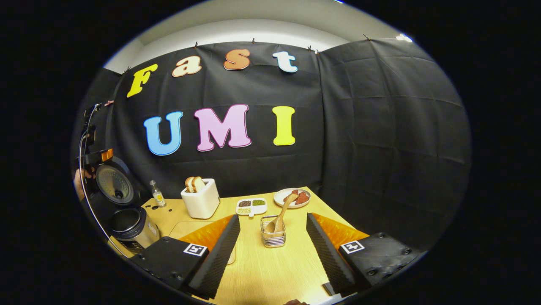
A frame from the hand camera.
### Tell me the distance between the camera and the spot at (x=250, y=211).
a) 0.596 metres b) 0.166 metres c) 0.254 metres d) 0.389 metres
a) 0.596 metres

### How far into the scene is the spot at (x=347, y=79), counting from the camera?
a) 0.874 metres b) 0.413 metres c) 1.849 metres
a) 0.874 metres

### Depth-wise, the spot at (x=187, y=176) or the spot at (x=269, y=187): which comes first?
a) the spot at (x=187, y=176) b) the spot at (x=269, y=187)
a) the spot at (x=187, y=176)

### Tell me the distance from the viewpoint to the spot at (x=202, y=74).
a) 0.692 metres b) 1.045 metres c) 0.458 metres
a) 0.692 metres

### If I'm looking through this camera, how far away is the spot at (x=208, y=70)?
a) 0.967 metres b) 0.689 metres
b) 0.689 metres

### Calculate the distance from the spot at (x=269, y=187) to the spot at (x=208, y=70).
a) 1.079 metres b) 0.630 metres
a) 1.079 metres

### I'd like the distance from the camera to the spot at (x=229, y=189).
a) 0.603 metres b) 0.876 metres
b) 0.876 metres

